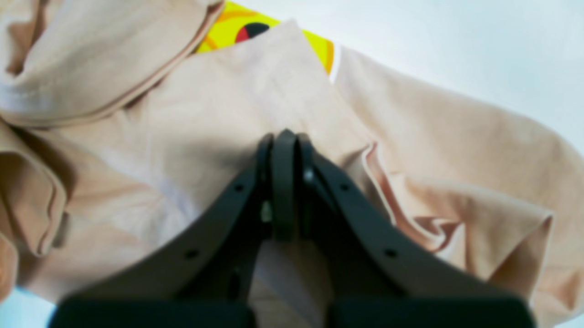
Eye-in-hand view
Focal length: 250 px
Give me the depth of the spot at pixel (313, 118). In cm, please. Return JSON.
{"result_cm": 11.3}

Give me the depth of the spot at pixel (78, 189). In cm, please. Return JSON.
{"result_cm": 11.8}

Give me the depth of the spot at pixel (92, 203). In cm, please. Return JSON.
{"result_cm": 11.8}

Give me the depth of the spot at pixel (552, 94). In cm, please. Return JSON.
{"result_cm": 12.0}

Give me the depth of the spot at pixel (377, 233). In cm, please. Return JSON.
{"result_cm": 6.5}

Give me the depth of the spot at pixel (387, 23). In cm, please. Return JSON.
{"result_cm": 11.4}

